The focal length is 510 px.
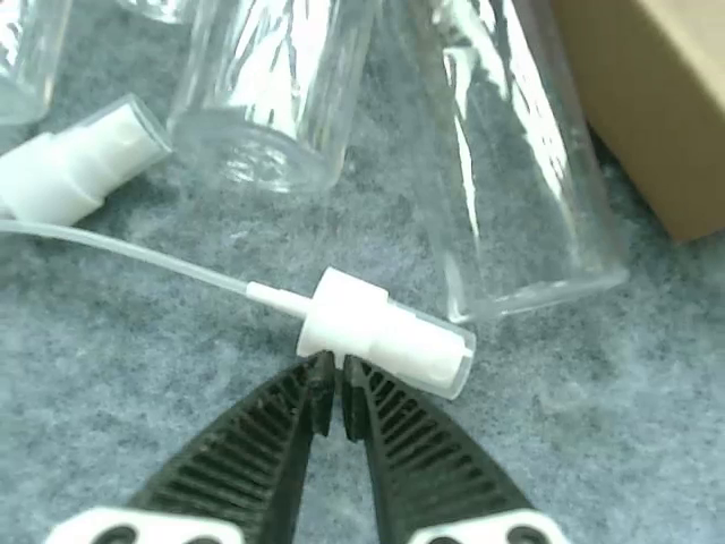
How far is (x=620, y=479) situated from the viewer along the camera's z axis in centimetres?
13.2

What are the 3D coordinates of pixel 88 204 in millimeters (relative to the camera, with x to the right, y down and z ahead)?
(-76, -18, 136)

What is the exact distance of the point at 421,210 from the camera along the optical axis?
5.69 inches

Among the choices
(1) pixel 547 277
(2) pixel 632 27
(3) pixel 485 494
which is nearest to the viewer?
(3) pixel 485 494

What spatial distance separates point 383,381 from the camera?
111mm

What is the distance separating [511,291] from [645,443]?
0.169ft

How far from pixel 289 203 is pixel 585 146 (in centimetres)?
8.6

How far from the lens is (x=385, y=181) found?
0.479ft

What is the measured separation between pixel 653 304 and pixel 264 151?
11.6 centimetres

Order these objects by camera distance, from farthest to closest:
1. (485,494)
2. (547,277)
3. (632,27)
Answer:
(547,277)
(632,27)
(485,494)

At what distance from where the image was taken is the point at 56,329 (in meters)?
0.14

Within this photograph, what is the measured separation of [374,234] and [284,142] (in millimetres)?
38

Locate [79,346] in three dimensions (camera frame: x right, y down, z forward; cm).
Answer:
(-8.0, 2.0, 13.9)

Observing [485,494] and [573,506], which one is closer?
[485,494]

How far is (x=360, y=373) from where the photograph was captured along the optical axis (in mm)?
115

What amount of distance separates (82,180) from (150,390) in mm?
57

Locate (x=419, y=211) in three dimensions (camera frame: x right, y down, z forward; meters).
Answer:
(0.012, -0.017, 0.144)

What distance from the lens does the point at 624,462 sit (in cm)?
13.2

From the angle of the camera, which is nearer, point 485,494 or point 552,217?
point 485,494

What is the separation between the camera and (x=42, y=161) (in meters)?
0.13

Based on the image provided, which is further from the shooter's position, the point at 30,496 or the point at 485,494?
the point at 30,496

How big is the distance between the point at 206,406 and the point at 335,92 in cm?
9.6

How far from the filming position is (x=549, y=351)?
13.7 centimetres
